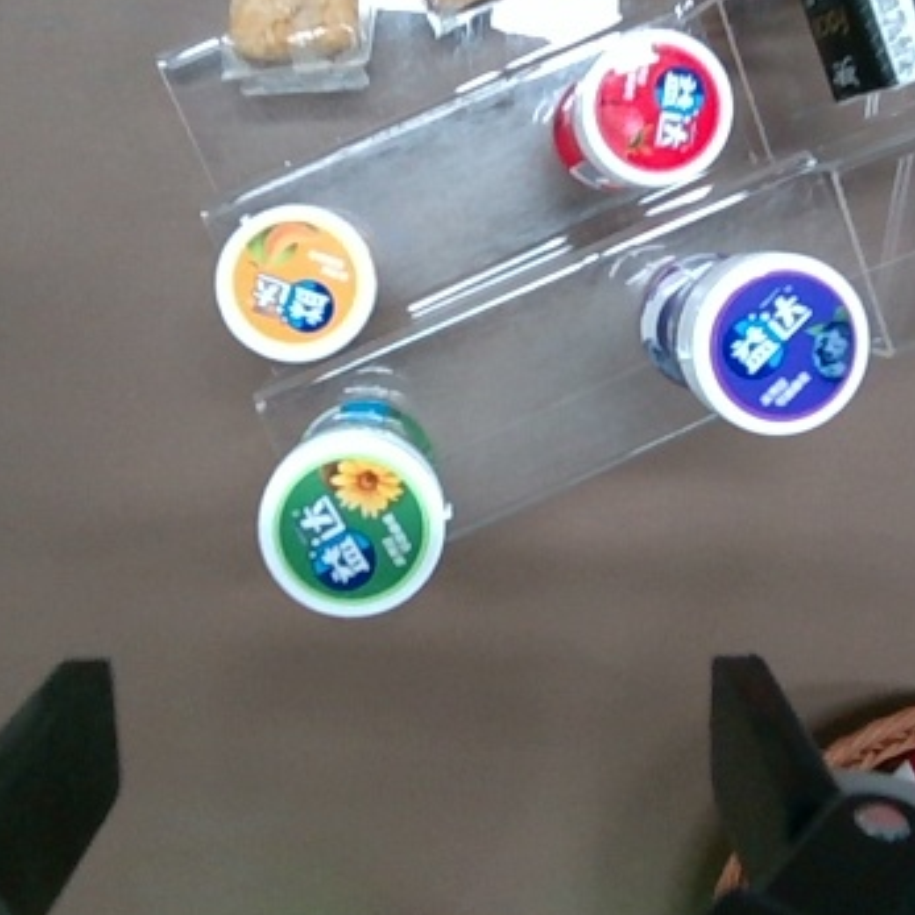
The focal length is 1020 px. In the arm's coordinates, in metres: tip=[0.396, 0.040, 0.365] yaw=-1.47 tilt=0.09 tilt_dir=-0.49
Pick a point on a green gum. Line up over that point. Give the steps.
Green gum: pixel (352, 520)
Going straight down, the gripper lands at: (433, 472)
Offset right in the image ≈ -0.023 m
Offset up in the image ≈ -0.014 m
Image right, in the arm's axes = (cos(yaw), sin(yaw)) = (cos(-1.47), sin(-1.47)) = (0.101, -0.995)
Image up, in the arm's axes = (-sin(yaw), cos(yaw)) = (0.995, 0.101)
Move = offset right * image right + offset up * image up = -0.023 * (0.101, -0.995) + (-0.014) * (0.995, 0.101) = (-0.016, 0.021) m
Goal = tip + move = (0.396, 0.040) + (-0.016, 0.021) = (0.380, 0.061) m
Distance to move = sqrt((-0.016)^2 + 0.021^2) = 0.026 m
Lined up already (within 0.02 m)? 0.026 >= 0.02, so no
